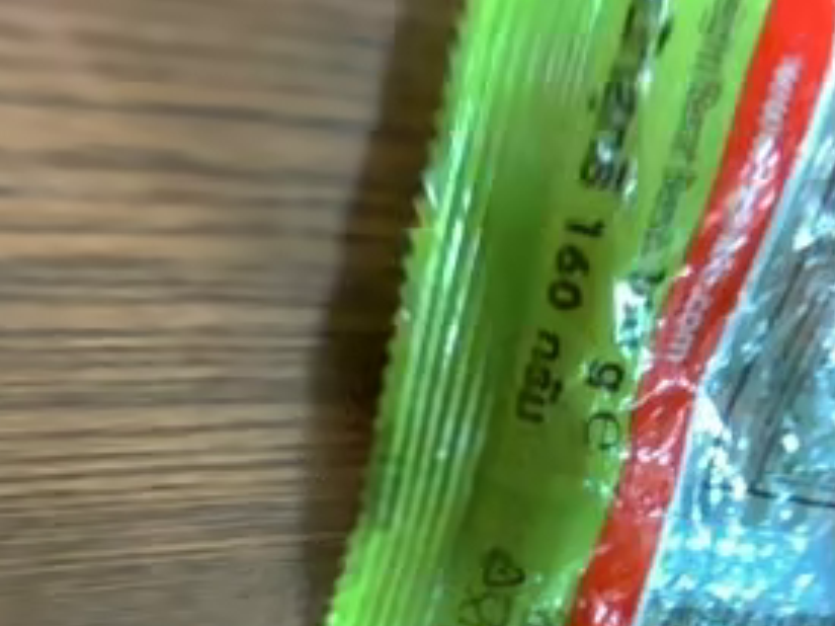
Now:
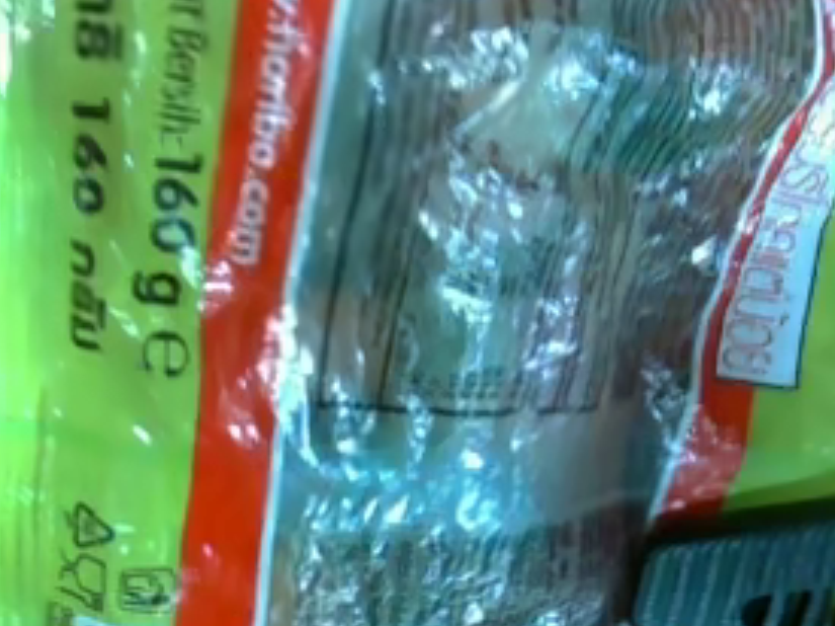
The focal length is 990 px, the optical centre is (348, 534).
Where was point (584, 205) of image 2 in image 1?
out of view
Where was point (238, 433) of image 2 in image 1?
[642, 502]
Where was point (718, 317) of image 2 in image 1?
out of view
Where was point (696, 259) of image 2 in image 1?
out of view
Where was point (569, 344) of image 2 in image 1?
out of view
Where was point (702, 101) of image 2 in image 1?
out of view
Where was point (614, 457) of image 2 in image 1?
out of view
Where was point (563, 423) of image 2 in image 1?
out of view
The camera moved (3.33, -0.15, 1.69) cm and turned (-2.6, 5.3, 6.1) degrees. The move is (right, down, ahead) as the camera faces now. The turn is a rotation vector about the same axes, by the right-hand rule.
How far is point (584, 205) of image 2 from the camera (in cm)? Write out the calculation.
Same point in image 1: out of view, so can't triangulate
Depth by eye ~ 11.2 cm
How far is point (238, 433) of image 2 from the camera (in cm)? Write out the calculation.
Same point in image 1: (642, 502)
Lens distortion: small
Corrected for the turn = (642, 502) rotated by (2.6, -5.3, -6.1) degrees = (538, 433)
Parallax in x = 538 - 238 = 300 px
Pixels from centre = 538 - 348 = 190 px
Depth = (focal length * move right - pixels from centre * move ahead) / parallax = (990 * 3.33 - 190 * 1.69) / 300 = (3296.7 - 321.1) / 300 = 2975.6 / 300 = 9.9 cm
